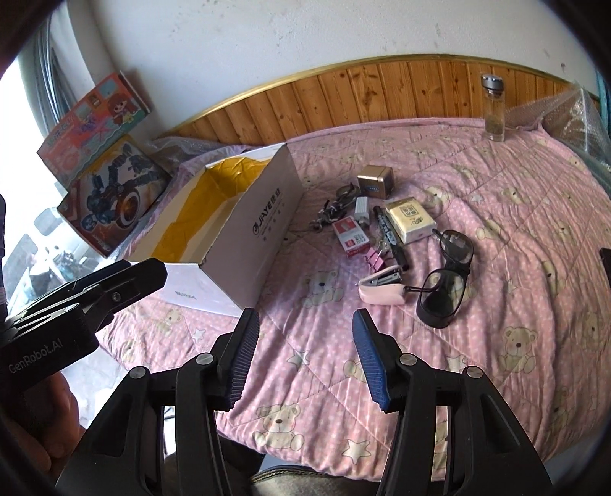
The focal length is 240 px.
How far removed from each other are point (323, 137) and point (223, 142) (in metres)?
0.412

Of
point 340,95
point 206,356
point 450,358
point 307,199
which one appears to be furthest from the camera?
point 340,95

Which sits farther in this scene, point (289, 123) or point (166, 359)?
point (289, 123)

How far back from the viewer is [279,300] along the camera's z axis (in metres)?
0.324

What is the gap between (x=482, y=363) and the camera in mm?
172

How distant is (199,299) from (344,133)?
62.8 cm

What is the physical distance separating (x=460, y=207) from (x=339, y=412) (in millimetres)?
340

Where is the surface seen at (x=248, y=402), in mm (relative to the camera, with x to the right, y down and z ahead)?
(-63, 176, 232)

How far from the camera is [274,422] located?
208 millimetres

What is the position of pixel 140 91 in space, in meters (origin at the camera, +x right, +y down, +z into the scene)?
(-0.720, -0.716, 0.669)

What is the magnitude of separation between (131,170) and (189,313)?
0.758 m

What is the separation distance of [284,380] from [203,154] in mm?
841

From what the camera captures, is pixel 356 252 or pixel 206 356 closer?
pixel 206 356

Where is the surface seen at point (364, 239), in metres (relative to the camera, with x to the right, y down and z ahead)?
(0.088, -0.019, 0.330)

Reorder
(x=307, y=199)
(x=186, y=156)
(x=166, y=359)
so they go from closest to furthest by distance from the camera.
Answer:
(x=166, y=359)
(x=307, y=199)
(x=186, y=156)

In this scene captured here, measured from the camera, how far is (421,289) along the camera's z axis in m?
0.247

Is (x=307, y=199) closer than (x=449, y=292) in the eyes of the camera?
No

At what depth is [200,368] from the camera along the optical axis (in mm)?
71

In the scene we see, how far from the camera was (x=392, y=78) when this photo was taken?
0.506 meters

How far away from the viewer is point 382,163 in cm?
48.2

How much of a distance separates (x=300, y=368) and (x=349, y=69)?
73.6 centimetres

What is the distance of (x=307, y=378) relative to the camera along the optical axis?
23.7cm

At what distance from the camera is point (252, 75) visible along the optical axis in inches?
23.67
